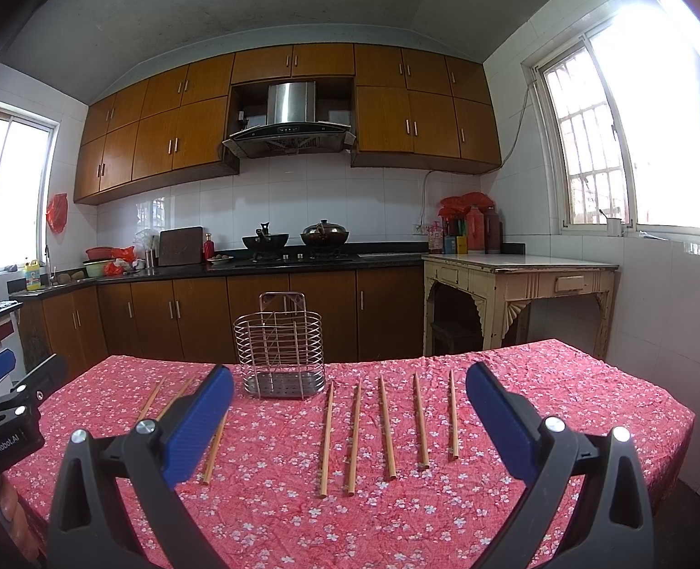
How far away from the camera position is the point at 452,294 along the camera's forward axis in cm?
161.9

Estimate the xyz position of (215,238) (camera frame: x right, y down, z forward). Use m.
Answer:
(-1.065, -0.369, 2.019)

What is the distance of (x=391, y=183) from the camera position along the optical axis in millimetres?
2096

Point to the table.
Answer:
[352, 539]

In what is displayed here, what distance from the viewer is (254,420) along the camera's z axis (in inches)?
14.53

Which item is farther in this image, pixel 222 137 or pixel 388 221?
pixel 388 221

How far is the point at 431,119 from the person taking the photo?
66.44 inches

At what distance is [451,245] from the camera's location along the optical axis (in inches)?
79.19

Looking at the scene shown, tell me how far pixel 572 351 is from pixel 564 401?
10.92 inches

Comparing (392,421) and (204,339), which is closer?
(392,421)

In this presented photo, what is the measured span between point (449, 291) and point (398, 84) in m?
1.504

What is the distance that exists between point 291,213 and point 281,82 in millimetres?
1026

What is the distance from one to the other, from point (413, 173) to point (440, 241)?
595 mm

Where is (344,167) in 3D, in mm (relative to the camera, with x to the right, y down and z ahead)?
(-45, -908, 2047)

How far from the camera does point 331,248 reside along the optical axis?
1817mm

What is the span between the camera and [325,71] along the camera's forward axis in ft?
5.146

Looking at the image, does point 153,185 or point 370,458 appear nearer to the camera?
point 370,458

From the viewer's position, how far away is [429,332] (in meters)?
1.572

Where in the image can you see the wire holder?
[279, 354]
